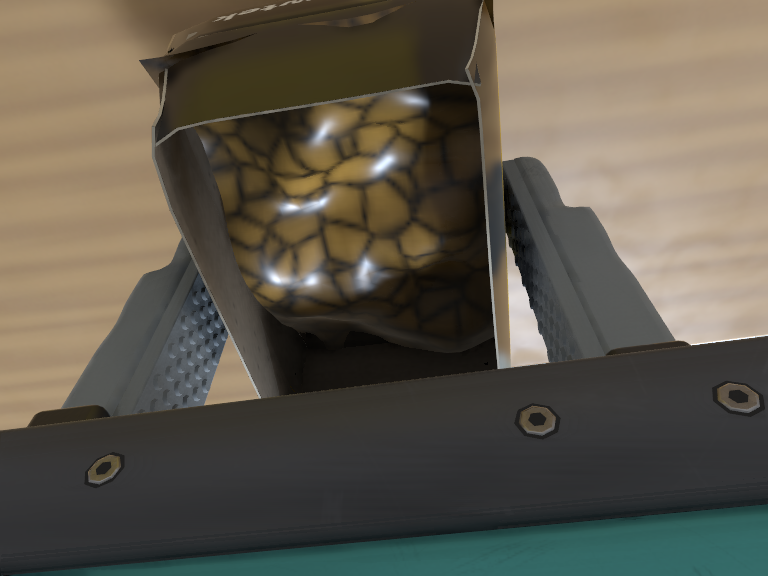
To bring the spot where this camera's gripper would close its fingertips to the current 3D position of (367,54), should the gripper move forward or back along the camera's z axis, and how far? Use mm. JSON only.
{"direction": "back", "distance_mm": 57}

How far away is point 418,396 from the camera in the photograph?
0.065 meters

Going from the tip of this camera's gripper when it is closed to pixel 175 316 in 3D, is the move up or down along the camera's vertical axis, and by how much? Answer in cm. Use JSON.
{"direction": "down", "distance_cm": 2.6}

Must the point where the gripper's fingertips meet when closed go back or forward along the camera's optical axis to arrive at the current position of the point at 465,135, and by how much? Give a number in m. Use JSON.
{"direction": "back", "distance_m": 0.025}

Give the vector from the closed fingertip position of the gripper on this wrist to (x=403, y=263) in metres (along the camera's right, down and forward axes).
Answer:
(0.010, 0.014, -0.003)

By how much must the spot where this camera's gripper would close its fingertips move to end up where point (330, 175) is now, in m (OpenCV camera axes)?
(-0.009, -0.007, -0.017)

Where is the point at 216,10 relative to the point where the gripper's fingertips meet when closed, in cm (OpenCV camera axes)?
(-4.8, -6.6, 1.9)

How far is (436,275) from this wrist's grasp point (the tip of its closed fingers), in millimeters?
27

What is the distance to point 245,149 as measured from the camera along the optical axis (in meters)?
0.129

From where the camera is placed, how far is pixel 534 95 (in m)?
0.187

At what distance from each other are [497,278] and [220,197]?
7.3 cm

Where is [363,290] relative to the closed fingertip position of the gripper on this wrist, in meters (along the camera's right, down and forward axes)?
(-0.002, 0.021, 0.004)

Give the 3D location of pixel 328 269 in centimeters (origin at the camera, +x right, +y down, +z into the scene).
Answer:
(-1.5, -0.5, 15.1)

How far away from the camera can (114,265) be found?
0.747 ft

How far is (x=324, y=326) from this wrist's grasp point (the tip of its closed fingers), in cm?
4.7

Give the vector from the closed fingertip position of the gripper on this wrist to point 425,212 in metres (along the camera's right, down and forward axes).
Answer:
(0.015, 0.001, -0.014)

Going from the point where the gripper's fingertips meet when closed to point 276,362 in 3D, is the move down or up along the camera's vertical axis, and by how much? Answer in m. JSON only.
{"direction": "down", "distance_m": 0.042}

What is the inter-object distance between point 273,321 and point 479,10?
0.104 metres

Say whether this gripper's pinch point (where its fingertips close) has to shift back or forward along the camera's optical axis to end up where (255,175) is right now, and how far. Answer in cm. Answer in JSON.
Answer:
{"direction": "back", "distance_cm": 1.8}

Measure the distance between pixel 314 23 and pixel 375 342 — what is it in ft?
0.365
